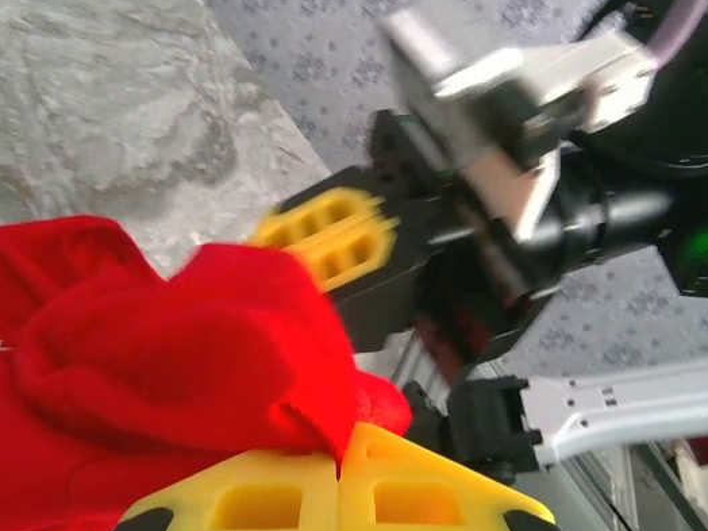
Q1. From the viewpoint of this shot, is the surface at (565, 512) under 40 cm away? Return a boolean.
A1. False

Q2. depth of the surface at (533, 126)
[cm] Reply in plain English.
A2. The estimated depth of the surface at (533, 126) from the camera is 14.6 cm.

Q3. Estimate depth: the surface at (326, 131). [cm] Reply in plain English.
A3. Relative to the camera, the surface at (326, 131) sits at a depth of 75.9 cm.

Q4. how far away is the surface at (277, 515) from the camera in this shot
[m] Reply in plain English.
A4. Measured from the camera, the surface at (277, 515) is 0.073 m away.

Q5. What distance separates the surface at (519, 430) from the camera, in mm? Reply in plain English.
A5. Seen from the camera, the surface at (519, 430) lies at a depth of 446 mm.

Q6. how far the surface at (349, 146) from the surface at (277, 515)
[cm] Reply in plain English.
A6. The straight-line distance between the surface at (349, 146) and the surface at (277, 515) is 71.4 cm.

